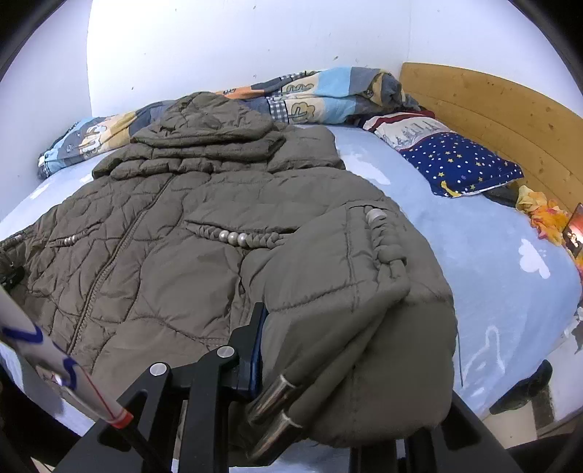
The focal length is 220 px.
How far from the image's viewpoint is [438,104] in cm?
68.1

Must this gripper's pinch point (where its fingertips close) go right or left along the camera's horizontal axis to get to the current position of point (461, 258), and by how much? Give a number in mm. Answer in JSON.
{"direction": "right", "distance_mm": 226}

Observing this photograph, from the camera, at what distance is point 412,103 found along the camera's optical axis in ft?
2.268

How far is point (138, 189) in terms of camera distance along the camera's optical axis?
0.267 metres

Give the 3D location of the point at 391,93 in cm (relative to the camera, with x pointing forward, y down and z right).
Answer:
(60.0, -56.9, 37.1)

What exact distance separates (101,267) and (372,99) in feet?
2.934

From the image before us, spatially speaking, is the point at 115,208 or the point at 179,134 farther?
the point at 179,134

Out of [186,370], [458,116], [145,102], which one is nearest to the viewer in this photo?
[186,370]

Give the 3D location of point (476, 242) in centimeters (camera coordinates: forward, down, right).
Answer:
(25.7, -1.4, 28.8)

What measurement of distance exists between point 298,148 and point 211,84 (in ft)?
3.345

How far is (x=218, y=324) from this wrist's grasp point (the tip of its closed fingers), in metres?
0.048

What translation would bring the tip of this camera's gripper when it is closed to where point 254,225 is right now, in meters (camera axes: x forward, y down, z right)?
(0.062, -0.059, -0.031)

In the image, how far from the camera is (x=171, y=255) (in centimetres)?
17.5

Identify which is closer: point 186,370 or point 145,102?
point 186,370

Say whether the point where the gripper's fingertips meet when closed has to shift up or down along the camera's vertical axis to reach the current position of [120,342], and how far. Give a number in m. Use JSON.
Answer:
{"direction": "down", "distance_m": 0.028}

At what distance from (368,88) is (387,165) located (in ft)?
1.373

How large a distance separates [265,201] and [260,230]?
0.058 metres

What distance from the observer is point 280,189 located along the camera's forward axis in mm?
245

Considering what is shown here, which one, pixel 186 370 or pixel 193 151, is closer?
pixel 186 370

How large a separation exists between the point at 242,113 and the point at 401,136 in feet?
1.704

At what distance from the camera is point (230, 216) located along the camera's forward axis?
0.207 m

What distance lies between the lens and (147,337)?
124 mm

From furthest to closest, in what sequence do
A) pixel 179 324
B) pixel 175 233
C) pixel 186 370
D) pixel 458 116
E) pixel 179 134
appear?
pixel 458 116 > pixel 179 134 > pixel 175 233 > pixel 179 324 > pixel 186 370

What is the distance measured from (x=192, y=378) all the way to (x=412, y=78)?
1404 mm

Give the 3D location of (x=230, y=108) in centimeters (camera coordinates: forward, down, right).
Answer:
(35.1, -26.8, -11.0)

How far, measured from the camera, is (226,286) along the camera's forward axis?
6.05 inches

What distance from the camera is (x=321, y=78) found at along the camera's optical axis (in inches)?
25.65
